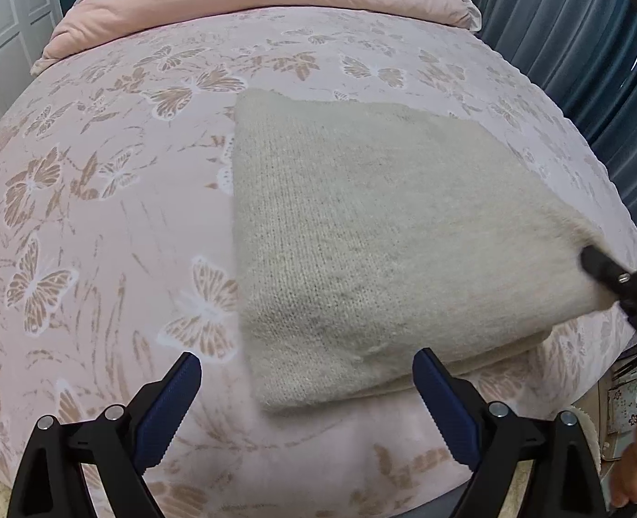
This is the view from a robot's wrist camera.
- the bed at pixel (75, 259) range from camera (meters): 0.186
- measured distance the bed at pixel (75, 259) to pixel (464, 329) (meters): 0.304
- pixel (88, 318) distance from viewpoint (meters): 0.165
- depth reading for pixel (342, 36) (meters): 0.490
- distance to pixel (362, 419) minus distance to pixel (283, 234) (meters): 0.030
